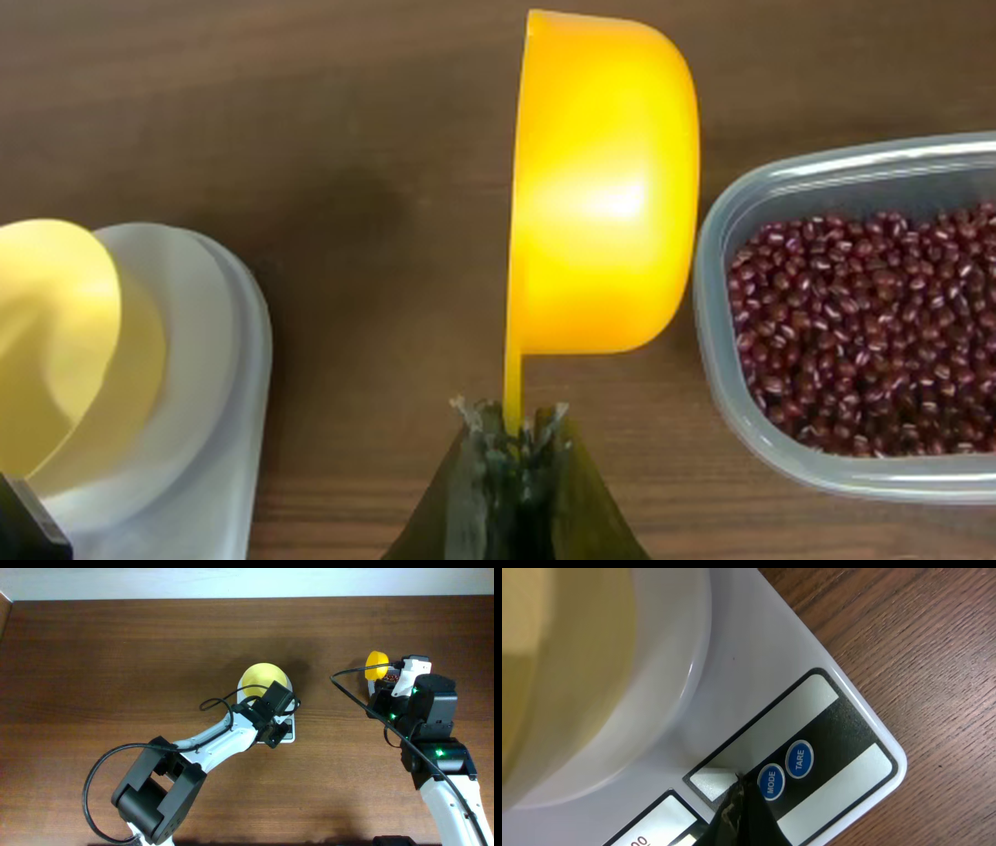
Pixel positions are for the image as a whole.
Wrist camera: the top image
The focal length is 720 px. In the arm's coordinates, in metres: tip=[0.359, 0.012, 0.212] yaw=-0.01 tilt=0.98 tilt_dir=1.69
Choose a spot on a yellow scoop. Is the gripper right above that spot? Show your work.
Yellow scoop: at (598, 190)
Spot straight below the gripper: (629, 547)
Gap right in the picture ≈ 0.013 m (as if seen from straight overhead; perspective puts the point's pixel left of the landing spot)
Gap up in the picture ≈ 0.028 m
Picture right, in the arm's axes = (cos(yaw), sin(yaw)) = (cos(-0.01), sin(-0.01)) = (1.000, -0.010)
Picture up, in the arm's axes = (-sin(yaw), cos(yaw)) = (0.010, 1.000)
Move = gap right × picture right + gap up × picture up = 0.013 × (1.000, -0.010) + 0.028 × (0.010, 1.000) = (0.013, 0.028) m
New position = tip + move = (0.359, 0.012) + (0.013, 0.028) = (0.372, 0.040) m
Length of the move = √(0.013² + 0.028²) = 0.031 m
Lined up (within 0.02 m)? 0.031 ≥ 0.02, so no
